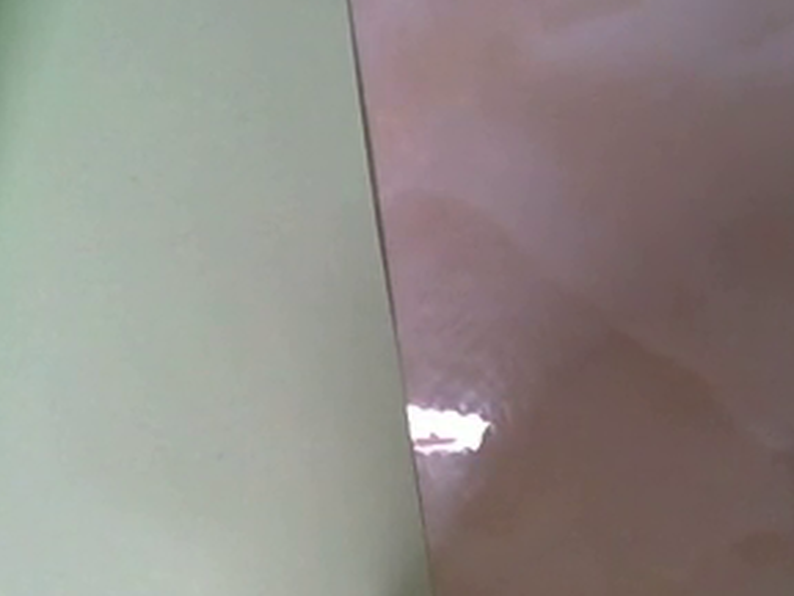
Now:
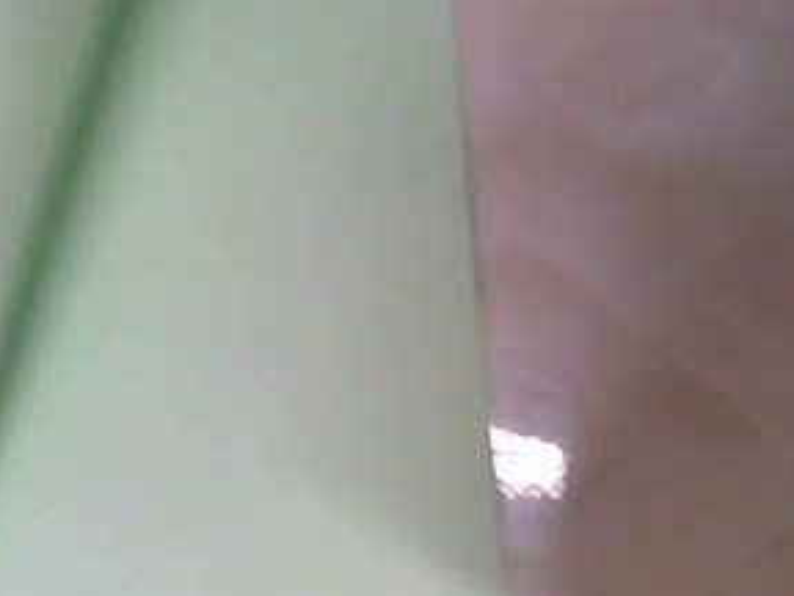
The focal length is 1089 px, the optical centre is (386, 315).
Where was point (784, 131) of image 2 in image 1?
[751, 34]
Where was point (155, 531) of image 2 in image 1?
[46, 534]
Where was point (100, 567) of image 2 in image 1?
out of view
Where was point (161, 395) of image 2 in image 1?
[41, 380]
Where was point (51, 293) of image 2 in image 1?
out of view
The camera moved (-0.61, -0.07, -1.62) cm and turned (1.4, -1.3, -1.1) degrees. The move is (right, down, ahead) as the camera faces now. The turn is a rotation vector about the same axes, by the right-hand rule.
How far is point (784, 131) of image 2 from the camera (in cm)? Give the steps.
Match in image 1: (751, 34)
Lens distortion: small
Without the rotation = (751, 34) rotated by (-1.4, 1.3, 1.1) degrees = (782, 67)
Shift in y = 67 - 131 = -64 px
Pixels from centre = 67 - 315 = -248 px
Depth = (focal length × move down - pixels from centre × move ahead) / shift = (1089 × (-0.07) - (-248) × (-1.62)) / (-64) = (-76.23 - 401.76) / (-64) = -477.99 / (-64) = 7.5 cm
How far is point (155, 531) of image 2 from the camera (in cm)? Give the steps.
Match in image 1: (46, 534)
Lens distortion: small
Without the rotation = (46, 534) rotated by (-1.4, 1.3, 1.1) degrees = (67, 554)
Shift in x = 67 - 155 = -88 px
Pixels from centre = 67 - 386 = -319 px
Depth = (focal length × move right - pixels from centre × move ahead) / shift = (1089 × (-0.61) - (-319) × (-1.62)) / (-88) = (-664.29 - 516.78) / (-88) = -1181.07 / (-88) = 13.4 cm
